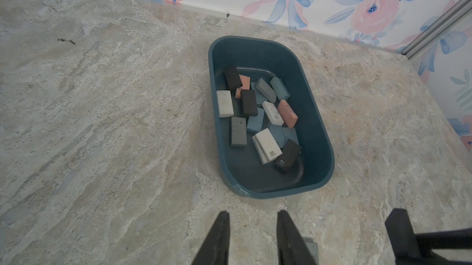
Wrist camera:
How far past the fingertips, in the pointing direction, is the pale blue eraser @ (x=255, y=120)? That'd be 0.219 m.
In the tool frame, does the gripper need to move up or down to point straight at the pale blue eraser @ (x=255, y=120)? Move the gripper down.
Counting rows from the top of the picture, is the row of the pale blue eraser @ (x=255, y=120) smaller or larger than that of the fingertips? The row number is smaller for the pale blue eraser @ (x=255, y=120).
